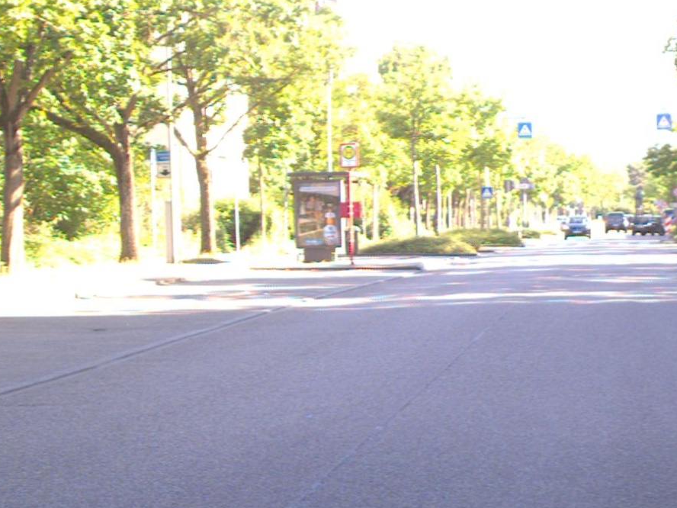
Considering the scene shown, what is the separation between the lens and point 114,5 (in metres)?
44.4

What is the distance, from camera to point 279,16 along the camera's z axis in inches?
2077

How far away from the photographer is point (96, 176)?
73.3 m

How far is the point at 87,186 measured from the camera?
77.1 m

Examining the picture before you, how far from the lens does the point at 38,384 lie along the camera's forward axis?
23.2 m

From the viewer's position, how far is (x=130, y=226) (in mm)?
77824

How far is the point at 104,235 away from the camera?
75422mm
